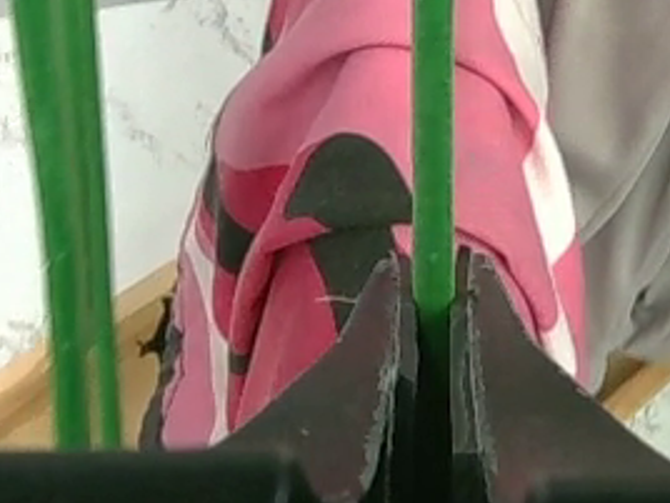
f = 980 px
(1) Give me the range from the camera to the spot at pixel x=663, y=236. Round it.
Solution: 37 centimetres
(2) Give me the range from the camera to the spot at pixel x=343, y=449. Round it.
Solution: 8 centimetres
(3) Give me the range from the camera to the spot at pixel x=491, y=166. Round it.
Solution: 21 centimetres
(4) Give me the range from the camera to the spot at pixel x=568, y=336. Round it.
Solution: 22 centimetres
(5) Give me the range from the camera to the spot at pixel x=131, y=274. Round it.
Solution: 64 centimetres
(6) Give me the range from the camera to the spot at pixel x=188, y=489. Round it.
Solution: 4 centimetres
